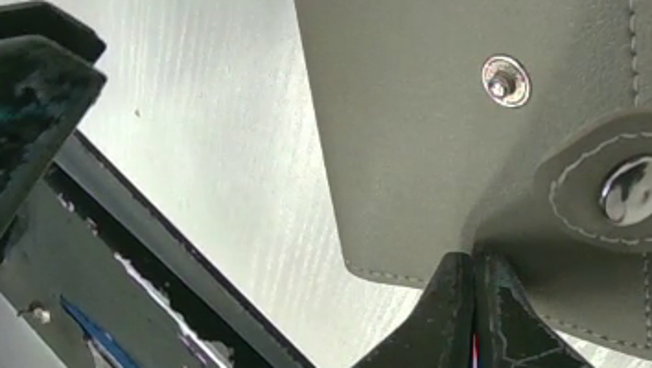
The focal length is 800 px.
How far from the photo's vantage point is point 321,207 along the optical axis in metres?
0.201

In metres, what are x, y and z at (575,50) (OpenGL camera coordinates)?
(0.035, 0.019, -0.109)

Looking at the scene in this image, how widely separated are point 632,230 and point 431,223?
0.050 meters

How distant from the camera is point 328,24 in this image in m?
0.138

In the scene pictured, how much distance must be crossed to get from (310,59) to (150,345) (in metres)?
0.204

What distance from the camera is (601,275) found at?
0.125 metres

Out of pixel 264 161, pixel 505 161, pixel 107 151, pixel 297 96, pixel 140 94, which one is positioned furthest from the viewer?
pixel 107 151

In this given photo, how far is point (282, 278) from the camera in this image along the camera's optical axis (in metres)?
0.230

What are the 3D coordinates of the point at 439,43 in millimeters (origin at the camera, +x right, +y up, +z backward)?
(18, 22, -124)

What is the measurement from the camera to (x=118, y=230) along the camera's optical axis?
295 millimetres

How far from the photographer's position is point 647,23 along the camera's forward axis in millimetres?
100

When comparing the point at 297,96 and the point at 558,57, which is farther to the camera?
the point at 297,96

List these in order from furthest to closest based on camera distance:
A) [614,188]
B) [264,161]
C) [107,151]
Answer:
[107,151]
[264,161]
[614,188]

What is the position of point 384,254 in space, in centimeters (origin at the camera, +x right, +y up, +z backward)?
(1.2, -1.4, -15.8)

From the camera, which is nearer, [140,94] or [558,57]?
[558,57]

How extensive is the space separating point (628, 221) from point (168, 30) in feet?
0.485

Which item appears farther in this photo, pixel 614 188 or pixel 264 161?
pixel 264 161

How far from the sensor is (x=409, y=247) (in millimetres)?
153

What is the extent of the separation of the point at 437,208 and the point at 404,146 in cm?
1.3

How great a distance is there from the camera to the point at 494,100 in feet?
0.401

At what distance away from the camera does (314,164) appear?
0.196 meters

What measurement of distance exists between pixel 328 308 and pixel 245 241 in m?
0.033

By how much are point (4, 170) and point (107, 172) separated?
0.482ft
